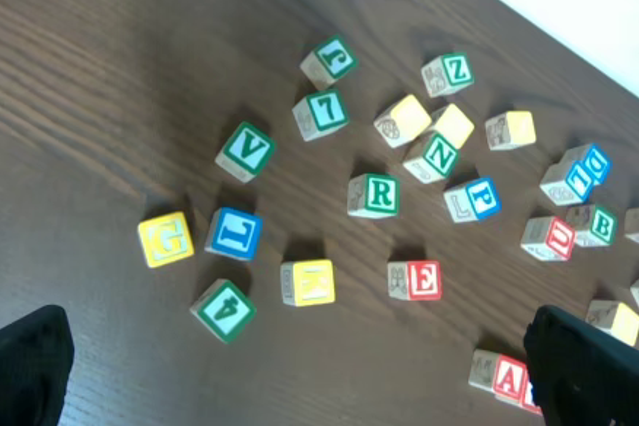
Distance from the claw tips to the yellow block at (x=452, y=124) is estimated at thirty-five centimetres.
